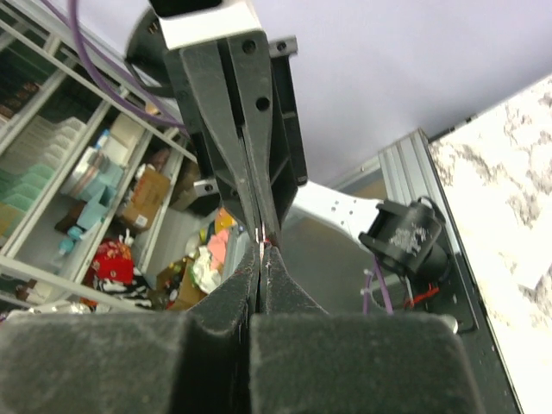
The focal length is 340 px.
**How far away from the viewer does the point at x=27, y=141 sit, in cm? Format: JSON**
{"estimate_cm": 201.3}

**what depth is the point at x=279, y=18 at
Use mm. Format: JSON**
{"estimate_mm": 513}

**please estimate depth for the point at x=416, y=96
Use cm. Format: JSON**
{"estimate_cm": 60.5}

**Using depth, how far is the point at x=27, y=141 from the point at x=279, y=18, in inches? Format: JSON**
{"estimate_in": 84.0}

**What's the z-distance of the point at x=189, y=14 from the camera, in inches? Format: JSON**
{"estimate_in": 7.6}

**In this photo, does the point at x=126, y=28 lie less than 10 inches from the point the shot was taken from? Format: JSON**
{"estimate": false}

